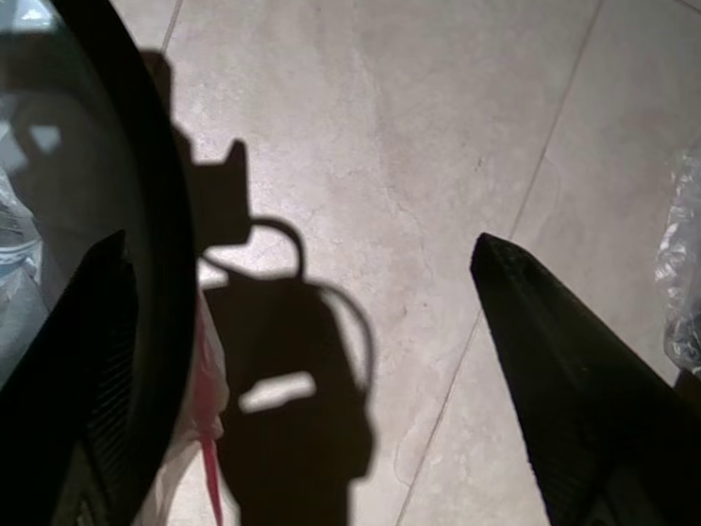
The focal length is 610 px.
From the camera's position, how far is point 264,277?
1.475 feet

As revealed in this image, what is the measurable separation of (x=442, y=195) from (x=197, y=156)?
192 millimetres

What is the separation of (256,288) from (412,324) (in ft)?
0.436

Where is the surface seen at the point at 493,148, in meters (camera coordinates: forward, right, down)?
(0.498, 0.109, -0.089)

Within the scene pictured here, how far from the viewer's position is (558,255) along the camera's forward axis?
21.16 inches

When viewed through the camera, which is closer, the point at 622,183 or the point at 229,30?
the point at 229,30

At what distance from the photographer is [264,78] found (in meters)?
0.427

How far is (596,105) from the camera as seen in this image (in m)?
0.525

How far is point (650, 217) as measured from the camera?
1.841 feet

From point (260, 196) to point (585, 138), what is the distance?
0.273m

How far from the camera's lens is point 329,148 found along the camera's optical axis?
0.452 meters

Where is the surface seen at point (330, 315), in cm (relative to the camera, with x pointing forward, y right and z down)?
(47.3, -1.8, 4.1)

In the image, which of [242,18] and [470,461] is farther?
[470,461]

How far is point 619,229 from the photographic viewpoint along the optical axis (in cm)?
55.3

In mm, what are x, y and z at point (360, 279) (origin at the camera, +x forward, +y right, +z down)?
(477, 5, 13)

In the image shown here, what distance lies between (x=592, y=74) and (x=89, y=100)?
18.11 inches

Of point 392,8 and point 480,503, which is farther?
point 480,503

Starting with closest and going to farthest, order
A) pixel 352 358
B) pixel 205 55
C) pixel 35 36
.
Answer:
pixel 35 36
pixel 205 55
pixel 352 358

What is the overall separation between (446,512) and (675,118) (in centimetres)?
38.6

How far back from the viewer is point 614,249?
0.555m

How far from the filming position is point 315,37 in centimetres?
43.6

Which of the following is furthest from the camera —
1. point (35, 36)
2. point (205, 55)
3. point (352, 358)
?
point (352, 358)

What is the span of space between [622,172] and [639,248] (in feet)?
0.230
